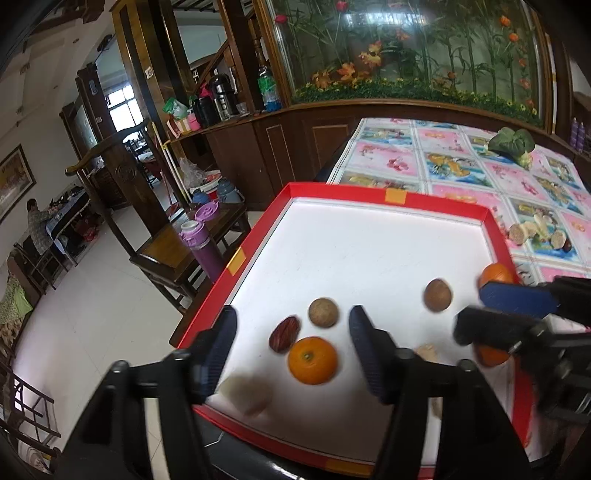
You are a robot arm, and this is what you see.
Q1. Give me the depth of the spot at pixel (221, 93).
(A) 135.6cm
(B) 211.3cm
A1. A

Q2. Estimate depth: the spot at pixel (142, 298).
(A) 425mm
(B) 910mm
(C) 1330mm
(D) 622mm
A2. C

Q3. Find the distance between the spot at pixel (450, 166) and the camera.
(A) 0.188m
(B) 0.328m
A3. B

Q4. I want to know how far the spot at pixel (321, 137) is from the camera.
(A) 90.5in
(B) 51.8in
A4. B

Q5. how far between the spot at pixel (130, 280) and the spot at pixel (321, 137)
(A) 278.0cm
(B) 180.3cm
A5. B

